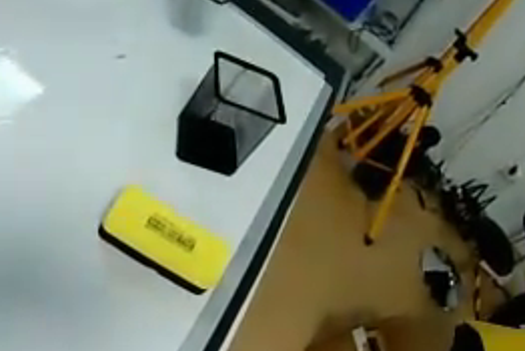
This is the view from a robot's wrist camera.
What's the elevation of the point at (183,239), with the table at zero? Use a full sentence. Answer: The point at (183,239) is 25 mm above the table.
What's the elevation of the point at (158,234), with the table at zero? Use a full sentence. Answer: Relative to the table, the height of the point at (158,234) is 25 mm.
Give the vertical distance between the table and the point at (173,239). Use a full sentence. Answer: Measured up from the table, the point at (173,239) is at 24 mm.
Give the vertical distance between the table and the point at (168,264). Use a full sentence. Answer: Measured up from the table, the point at (168,264) is at 20 mm.
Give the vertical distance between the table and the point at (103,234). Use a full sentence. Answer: The point at (103,234) is 0 mm above the table.
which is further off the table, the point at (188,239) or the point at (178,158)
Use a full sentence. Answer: Of the point at (188,239) and the point at (178,158), the point at (188,239) is higher.
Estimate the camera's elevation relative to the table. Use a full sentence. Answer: The lens's height over the table is 317 mm.
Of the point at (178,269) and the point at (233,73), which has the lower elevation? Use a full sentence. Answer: The one that's lower is the point at (178,269).
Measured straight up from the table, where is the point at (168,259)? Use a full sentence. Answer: The point at (168,259) is 21 mm above the table.
